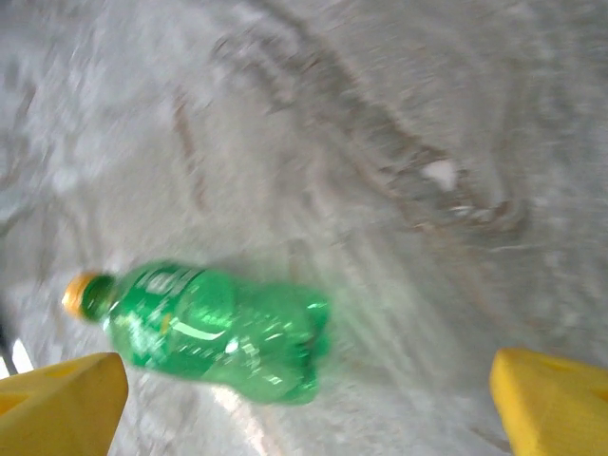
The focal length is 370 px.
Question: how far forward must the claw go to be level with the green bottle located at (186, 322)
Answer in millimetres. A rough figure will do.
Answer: Along where the gripper points, the separation between its tips and the green bottle located at (186, 322) is 75 millimetres.

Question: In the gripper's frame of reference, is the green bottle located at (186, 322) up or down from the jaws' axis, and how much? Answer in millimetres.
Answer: The up/down move of the end effector in its own frame that lines it up with the green bottle located at (186, 322) is 47 millimetres down.

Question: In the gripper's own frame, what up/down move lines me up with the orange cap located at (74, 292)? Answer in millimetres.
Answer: The gripper's vertical error to the orange cap located at (74, 292), expressed in its own frame, is 57 millimetres down.

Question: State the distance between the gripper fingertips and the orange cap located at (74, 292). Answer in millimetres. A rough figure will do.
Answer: The orange cap located at (74, 292) lies roughly 189 millimetres from the fingertips.

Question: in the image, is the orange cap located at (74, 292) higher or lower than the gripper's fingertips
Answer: The orange cap located at (74, 292) is higher in the image.

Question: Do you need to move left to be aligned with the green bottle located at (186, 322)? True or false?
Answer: true

